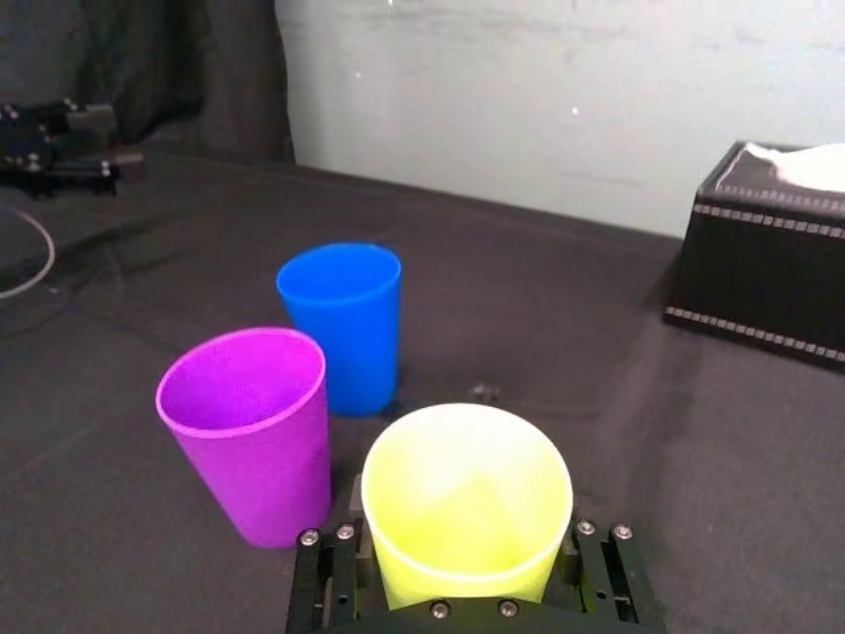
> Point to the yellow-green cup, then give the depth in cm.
(466,501), 17.9 cm
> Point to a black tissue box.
(773,252)
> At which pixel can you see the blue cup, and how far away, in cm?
(341,322), 24.8 cm
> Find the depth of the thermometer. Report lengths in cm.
Not in view
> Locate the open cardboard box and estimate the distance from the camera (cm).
Not visible
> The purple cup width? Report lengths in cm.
5.6 cm
